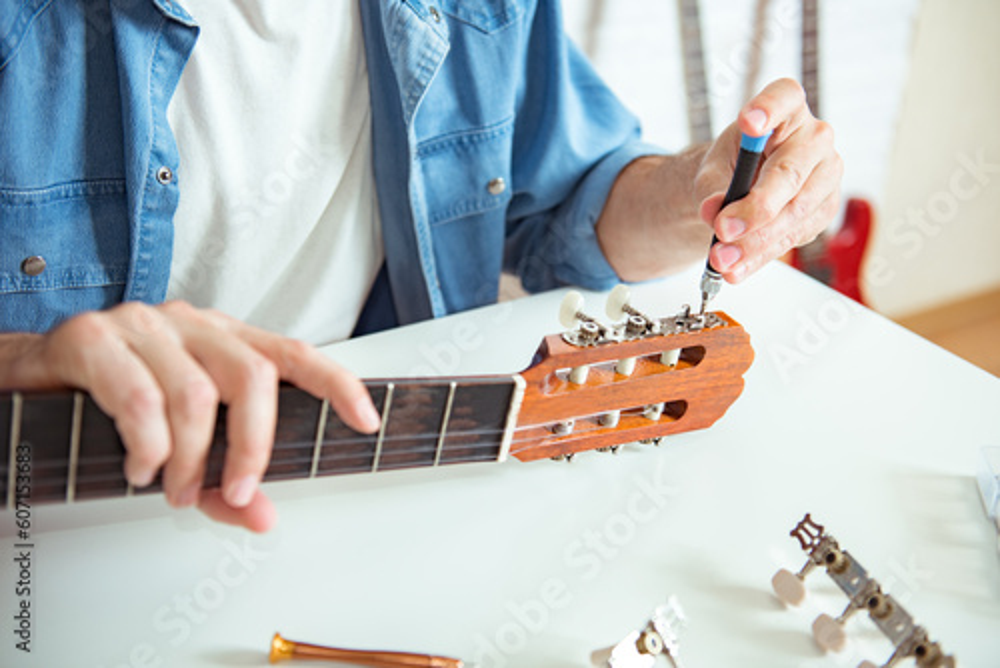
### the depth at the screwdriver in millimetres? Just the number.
893

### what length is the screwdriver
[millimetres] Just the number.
129

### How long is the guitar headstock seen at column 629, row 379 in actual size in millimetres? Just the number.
170

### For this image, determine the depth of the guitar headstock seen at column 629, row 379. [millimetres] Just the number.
880

